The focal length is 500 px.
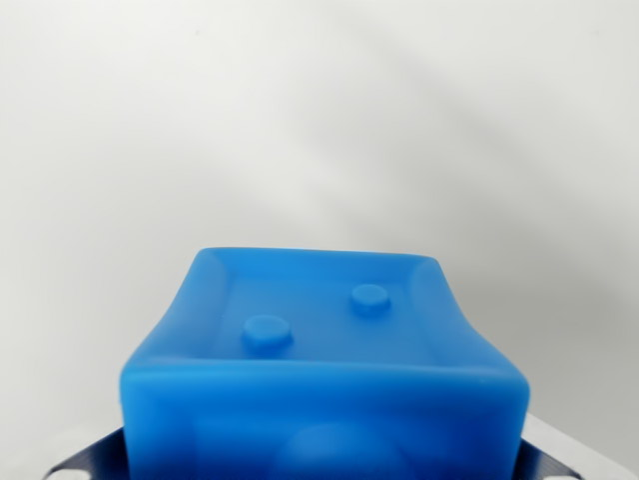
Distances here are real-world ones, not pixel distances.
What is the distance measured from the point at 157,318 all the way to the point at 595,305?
8.76 inches

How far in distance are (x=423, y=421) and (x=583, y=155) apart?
0.676 ft

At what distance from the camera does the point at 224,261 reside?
103mm

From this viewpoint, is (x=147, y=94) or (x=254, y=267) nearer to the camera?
(x=254, y=267)

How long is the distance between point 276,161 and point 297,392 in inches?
6.98

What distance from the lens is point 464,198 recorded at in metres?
0.24

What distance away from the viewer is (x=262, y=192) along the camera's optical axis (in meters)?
0.24

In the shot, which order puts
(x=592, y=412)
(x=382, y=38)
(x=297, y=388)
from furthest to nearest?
(x=592, y=412) → (x=382, y=38) → (x=297, y=388)

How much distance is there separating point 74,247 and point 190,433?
20.3cm

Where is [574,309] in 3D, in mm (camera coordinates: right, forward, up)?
(126, 259, -35)

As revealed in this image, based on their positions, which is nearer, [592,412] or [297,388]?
[297,388]

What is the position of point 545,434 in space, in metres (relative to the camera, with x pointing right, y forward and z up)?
(0.037, 0.087, -0.033)

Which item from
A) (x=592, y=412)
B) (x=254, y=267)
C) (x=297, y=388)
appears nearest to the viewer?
(x=297, y=388)

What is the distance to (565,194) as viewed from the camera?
0.793 feet

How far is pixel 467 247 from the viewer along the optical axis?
0.818 feet

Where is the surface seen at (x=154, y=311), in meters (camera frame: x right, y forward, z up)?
(-0.088, 0.257, -0.035)

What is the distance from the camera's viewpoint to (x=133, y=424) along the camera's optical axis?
0.07 metres

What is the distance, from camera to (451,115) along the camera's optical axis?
0.23 meters

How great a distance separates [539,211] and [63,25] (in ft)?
0.76

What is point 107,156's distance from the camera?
23.4 cm

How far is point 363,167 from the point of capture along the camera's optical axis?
23.7cm

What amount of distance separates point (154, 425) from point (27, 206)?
20.9 cm
